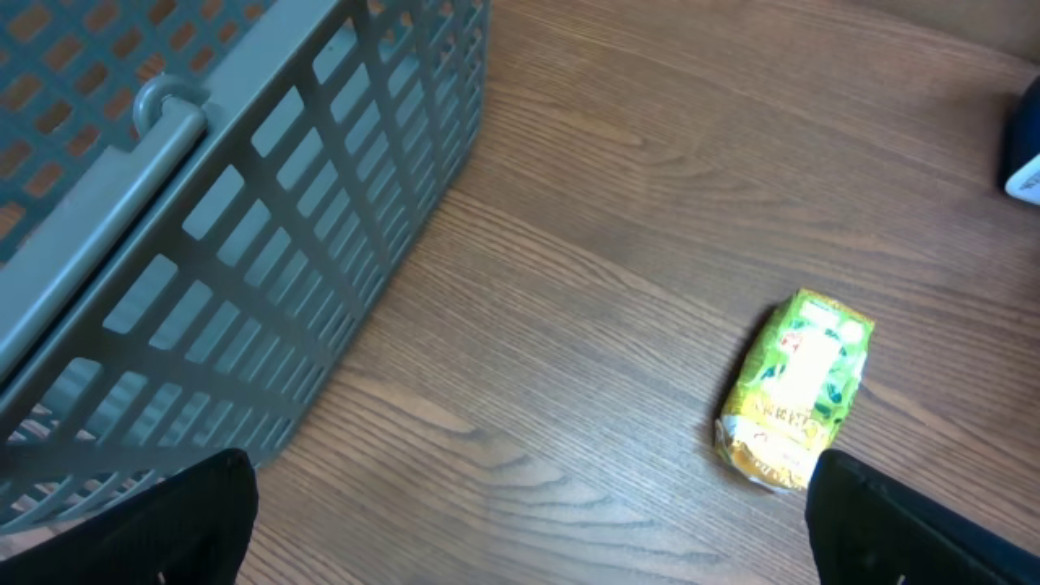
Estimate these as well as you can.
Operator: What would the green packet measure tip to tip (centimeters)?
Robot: 13.8
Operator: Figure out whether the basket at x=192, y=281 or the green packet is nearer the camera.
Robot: basket
